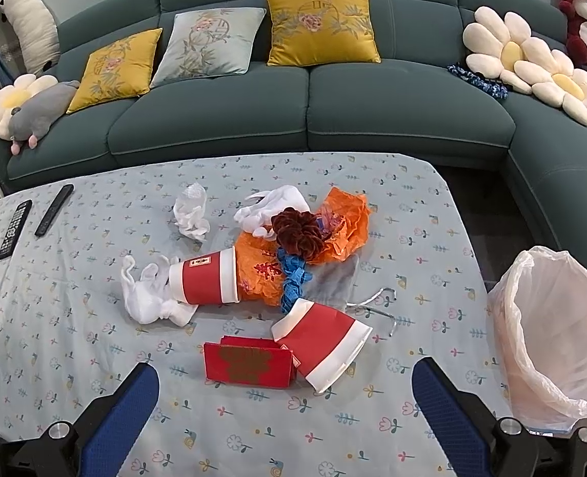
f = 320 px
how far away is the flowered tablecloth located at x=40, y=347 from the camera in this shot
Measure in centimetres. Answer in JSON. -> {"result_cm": 34.1}
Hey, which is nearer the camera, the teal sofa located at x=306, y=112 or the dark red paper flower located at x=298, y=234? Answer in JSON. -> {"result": "dark red paper flower"}
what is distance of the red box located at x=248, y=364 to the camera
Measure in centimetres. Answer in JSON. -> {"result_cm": 29.6}
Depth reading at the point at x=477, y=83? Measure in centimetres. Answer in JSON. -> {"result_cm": 92.5}
